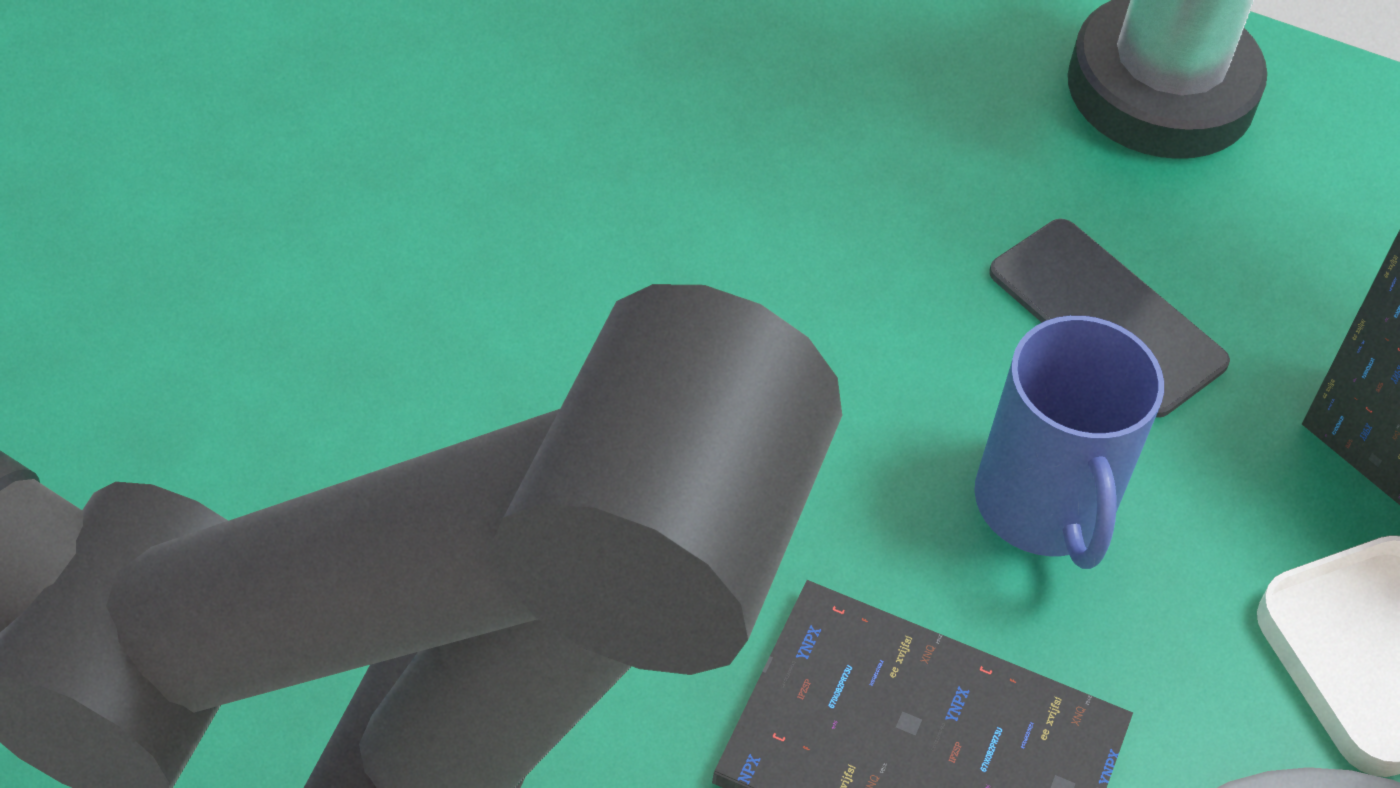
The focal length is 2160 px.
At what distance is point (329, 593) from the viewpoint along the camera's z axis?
742 millimetres

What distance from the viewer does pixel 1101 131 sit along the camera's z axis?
4.554ft

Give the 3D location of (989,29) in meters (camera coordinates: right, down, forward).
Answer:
(0.193, -0.244, 1.445)

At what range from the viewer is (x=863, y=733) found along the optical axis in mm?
1110

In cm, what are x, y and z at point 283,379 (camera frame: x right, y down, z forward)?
(-23.7, -0.8, 123.2)

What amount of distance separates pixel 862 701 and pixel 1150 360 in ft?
0.771

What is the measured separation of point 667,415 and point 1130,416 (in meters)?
0.570

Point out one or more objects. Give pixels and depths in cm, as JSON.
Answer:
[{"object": "book", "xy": [909, 712], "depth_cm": 111.9}, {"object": "mug", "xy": [1058, 465], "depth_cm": 113.1}]

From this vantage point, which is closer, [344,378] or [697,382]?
[697,382]

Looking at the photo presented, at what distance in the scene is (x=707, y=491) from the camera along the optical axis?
65.3 centimetres

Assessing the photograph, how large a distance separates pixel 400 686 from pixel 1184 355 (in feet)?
1.947

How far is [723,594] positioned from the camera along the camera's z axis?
653mm

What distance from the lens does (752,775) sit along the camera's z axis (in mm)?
1091

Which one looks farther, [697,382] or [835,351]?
[835,351]

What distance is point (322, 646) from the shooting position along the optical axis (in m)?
0.757

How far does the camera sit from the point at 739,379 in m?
0.676

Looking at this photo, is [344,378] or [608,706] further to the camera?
[344,378]

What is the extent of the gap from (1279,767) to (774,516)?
1.834 ft
